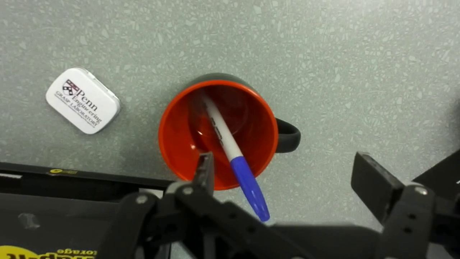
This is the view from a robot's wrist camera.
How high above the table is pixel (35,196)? 5.7 cm
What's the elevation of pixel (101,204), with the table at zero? 5.7 cm
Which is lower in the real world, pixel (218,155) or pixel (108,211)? pixel (218,155)
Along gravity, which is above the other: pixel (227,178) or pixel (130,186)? pixel (227,178)
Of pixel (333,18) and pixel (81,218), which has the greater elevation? pixel (81,218)
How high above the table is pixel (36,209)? 5.8 cm
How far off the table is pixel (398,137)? 0.0 cm
